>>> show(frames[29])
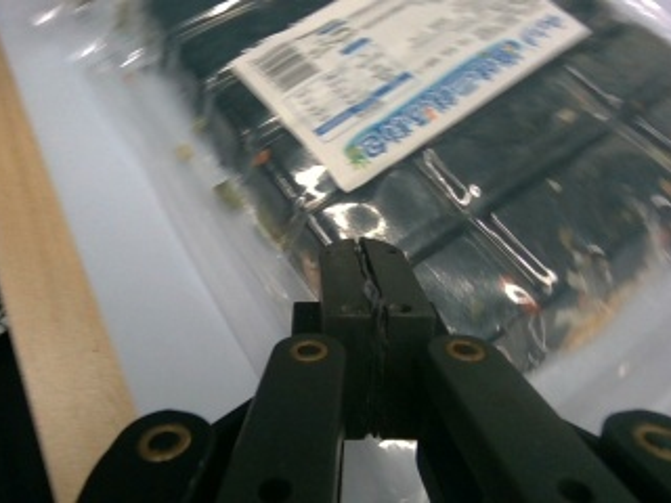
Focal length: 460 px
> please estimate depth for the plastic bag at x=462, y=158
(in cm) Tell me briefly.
Roughly 12.0 centimeters from the viewpoint.
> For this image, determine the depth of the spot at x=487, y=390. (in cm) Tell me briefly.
Looks like 6.2 centimeters.
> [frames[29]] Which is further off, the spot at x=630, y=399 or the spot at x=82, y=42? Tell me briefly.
I think the spot at x=82, y=42.
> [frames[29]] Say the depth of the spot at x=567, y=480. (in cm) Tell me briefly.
About 4.7 centimeters from the camera.
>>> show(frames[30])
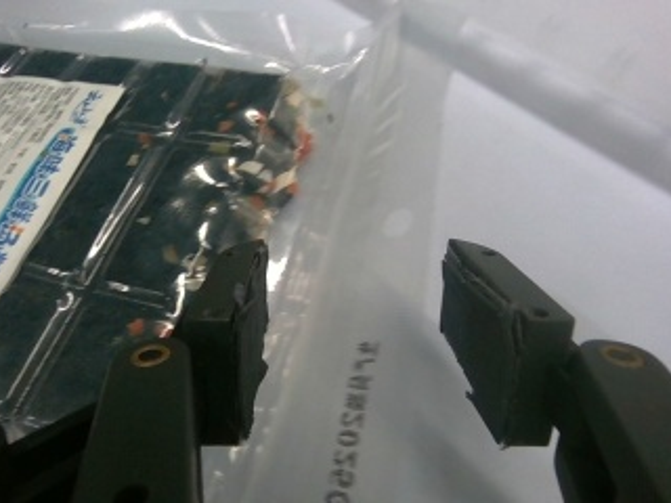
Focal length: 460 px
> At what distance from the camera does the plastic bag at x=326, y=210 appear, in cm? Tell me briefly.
Around 14.9 centimeters.
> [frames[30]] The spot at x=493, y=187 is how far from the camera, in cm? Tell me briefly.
Somewhere near 14.9 centimeters.
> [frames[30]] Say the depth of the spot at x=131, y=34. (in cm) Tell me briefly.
The depth is 20.0 centimeters.
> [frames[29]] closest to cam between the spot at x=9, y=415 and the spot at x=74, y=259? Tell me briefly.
The spot at x=74, y=259, it seems.
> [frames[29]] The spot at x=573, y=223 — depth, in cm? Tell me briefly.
Roughly 11.1 centimeters from the viewpoint.
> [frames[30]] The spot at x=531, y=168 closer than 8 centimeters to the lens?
no
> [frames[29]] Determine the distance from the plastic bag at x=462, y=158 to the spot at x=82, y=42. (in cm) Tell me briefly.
15.1 centimeters
